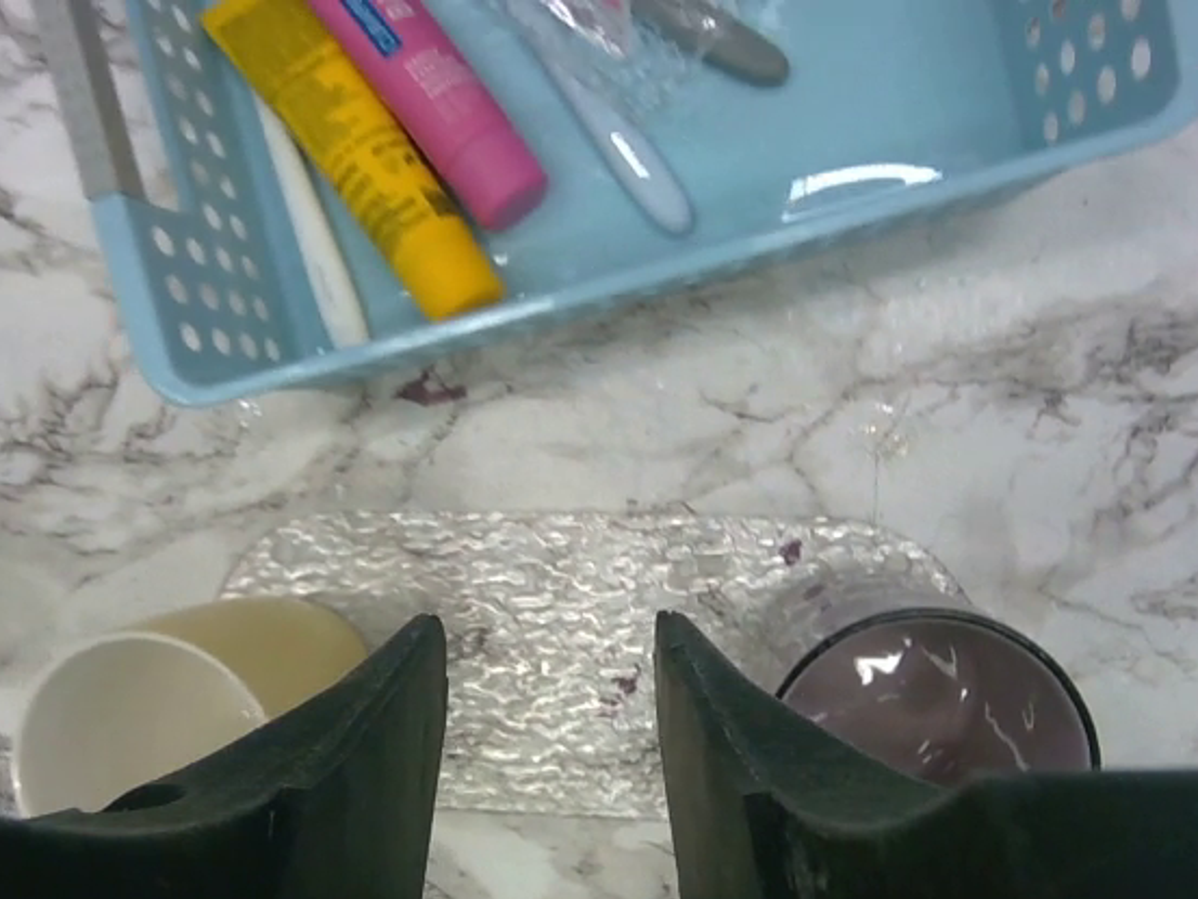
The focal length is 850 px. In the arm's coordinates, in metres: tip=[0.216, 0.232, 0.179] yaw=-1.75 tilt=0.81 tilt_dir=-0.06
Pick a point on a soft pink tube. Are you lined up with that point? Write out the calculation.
Soft pink tube: at (395, 42)
Spot straight below the gripper: (628, 548)
Gap right in the image ≈ -0.069 m
Gap up in the image ≈ 0.170 m
Image right, in the arm's axes = (cos(yaw), sin(yaw)) = (cos(-1.75), sin(-1.75)) = (-0.178, -0.984)
Image up, in the arm's axes = (-sin(yaw), cos(yaw)) = (0.984, -0.178)
Move = gap right · image right + gap up · image up = -0.069 · (-0.178, -0.984) + 0.170 · (0.984, -0.178) = (0.180, 0.038) m
Target = tip + move = (0.216, 0.232) + (0.180, 0.038) = (0.396, 0.270) m
Length of the move = √(0.180² + 0.038²) = 0.184 m
Lined up (within 0.02 m)? 0.184 ≥ 0.02, so no
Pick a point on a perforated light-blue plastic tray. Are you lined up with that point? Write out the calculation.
Perforated light-blue plastic tray: at (915, 107)
Spot straight below the gripper: (628, 548)
Gap right in the image ≈ 0.102 m
Gap up in the image ≈ 0.151 m
Image right, in the arm's axes = (cos(yaw), sin(yaw)) = (cos(-1.75), sin(-1.75)) = (-0.178, -0.984)
Image up, in the arm's axes = (-sin(yaw), cos(yaw)) = (0.984, -0.178)
Move = gap right · image right + gap up · image up = 0.102 · (-0.178, -0.984) + 0.151 · (0.984, -0.178) = (0.130, -0.127) m
Target = tip + move = (0.216, 0.232) + (0.130, -0.127) = (0.346, 0.105) m
Length of the move = √(0.130² + (-0.127)²) = 0.182 m
Lined up (within 0.02 m)? 0.182 ≥ 0.02, so no
